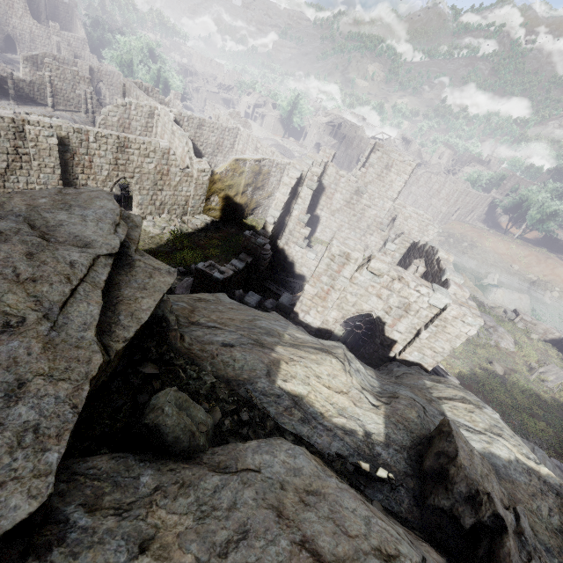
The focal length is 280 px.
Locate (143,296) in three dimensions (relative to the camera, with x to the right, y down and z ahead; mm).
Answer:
(-2061, 230, 4215)

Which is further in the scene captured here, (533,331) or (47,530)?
(533,331)

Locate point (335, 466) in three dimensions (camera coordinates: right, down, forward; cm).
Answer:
(81, 276, 420)

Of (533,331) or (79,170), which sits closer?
(79,170)

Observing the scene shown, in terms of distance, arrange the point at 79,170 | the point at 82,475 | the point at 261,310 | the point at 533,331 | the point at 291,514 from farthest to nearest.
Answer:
the point at 533,331
the point at 79,170
the point at 261,310
the point at 291,514
the point at 82,475

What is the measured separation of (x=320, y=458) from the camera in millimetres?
4488

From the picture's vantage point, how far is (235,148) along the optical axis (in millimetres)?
34281

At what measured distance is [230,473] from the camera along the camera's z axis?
3.10 meters

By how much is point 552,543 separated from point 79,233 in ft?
30.5

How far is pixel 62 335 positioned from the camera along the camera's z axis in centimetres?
296

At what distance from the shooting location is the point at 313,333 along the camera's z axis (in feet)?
40.0

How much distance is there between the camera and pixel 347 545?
268 centimetres

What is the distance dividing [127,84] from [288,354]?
3891 centimetres

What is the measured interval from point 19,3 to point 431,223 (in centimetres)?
7762

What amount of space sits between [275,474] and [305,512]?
0.51 m

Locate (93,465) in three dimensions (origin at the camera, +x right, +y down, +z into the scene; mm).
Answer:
(-1833, 1799, 2748)

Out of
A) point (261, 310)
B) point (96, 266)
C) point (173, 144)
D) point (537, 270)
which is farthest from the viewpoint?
point (537, 270)

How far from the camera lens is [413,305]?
10.6 metres

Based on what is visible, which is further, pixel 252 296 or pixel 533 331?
pixel 533 331

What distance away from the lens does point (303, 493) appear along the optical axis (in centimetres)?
316

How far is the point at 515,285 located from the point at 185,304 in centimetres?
5591

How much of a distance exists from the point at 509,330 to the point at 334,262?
25.3 metres

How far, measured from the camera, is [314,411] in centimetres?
518
